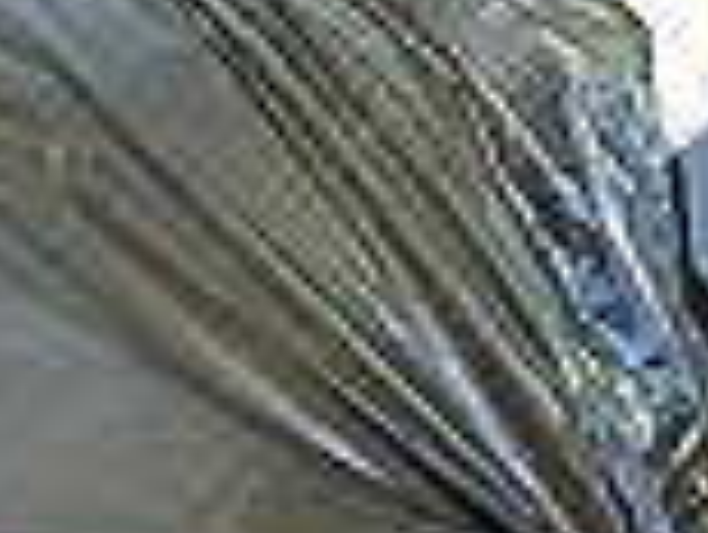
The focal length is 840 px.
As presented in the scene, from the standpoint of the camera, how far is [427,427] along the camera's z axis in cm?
13.0

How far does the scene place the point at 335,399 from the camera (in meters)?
0.134

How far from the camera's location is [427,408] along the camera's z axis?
0.131m

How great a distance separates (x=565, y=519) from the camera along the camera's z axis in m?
0.123

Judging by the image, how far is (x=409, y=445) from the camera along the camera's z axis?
13.0 centimetres

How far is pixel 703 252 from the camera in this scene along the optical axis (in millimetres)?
533
